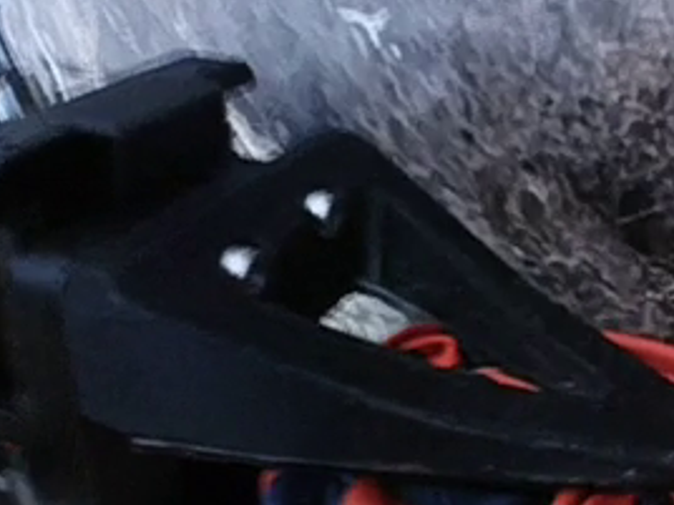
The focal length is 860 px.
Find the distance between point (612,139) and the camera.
About 11.9 cm from the camera.
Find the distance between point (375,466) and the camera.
About 9.7 cm from the camera.
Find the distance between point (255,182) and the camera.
About 12.9 cm from the camera.
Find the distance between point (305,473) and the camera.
About 10.4 cm from the camera.
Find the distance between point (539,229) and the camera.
About 13.8 cm from the camera.
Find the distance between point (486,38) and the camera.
About 13.8 cm from the camera.
